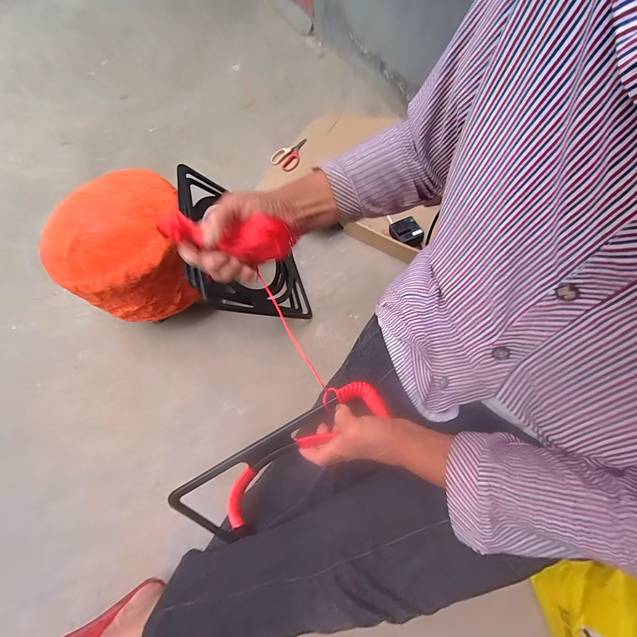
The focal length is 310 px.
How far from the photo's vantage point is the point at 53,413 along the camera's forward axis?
0.785 metres

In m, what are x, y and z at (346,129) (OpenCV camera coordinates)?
(0.093, -0.620, 1.025)

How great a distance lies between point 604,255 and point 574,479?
0.643 feet

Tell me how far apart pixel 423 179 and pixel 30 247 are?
1169 mm

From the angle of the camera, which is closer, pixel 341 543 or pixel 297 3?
pixel 341 543

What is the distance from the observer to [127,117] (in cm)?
107.1

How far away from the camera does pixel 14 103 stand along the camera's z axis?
112.1 centimetres

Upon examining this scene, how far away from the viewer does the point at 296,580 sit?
373mm

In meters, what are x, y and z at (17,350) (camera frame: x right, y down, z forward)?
(-0.824, 0.088, 0.857)

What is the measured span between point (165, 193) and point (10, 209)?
0.738m

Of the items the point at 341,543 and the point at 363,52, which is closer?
the point at 341,543

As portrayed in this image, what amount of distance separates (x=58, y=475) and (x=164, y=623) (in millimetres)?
472

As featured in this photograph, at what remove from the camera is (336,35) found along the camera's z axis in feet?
3.463

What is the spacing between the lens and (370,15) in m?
0.947

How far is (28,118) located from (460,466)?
1.724 metres

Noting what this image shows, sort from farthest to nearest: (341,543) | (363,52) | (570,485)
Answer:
(363,52), (341,543), (570,485)

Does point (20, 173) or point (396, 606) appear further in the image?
point (20, 173)

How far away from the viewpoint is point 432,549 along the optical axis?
34.7cm

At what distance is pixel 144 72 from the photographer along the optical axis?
3.653 ft

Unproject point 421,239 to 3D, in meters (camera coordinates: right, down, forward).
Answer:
(0.286, -0.221, 0.874)

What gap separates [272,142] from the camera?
1.063 m

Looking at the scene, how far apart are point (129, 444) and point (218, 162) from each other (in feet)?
2.999

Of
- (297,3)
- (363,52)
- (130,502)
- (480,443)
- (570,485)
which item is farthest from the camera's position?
(297,3)
